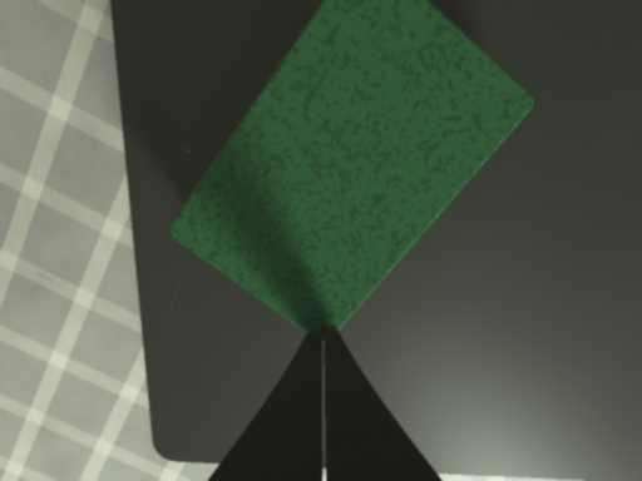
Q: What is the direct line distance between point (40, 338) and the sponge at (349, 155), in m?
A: around 0.168 m
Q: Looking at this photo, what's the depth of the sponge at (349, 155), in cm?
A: around 11.4 cm
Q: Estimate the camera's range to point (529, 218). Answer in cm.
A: around 14.4 cm
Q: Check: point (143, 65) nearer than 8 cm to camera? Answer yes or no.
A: no
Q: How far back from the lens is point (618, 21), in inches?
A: around 5.0 in
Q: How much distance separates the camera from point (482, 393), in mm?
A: around 164 mm
